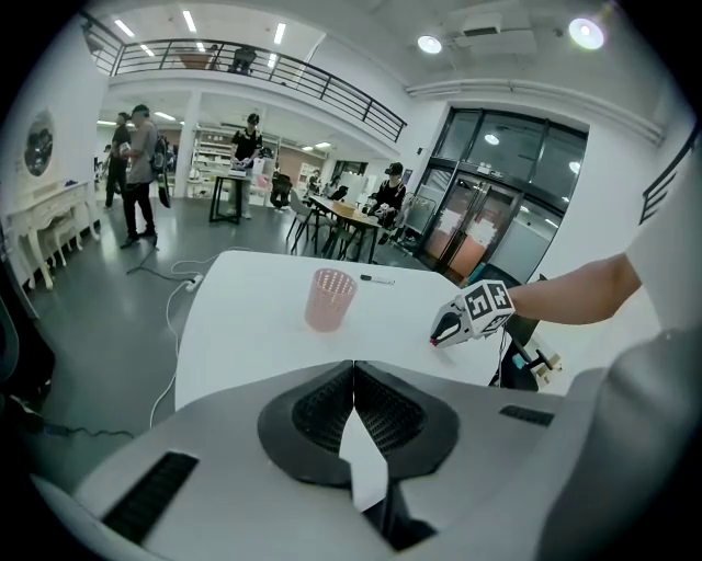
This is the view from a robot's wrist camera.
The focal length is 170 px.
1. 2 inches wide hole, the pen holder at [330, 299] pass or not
No.
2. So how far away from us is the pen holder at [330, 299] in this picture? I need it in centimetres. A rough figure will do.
29 centimetres.
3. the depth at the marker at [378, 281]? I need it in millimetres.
620 millimetres.
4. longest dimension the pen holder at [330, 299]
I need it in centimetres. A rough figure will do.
13 centimetres.
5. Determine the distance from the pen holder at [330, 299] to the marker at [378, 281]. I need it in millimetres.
356 millimetres.
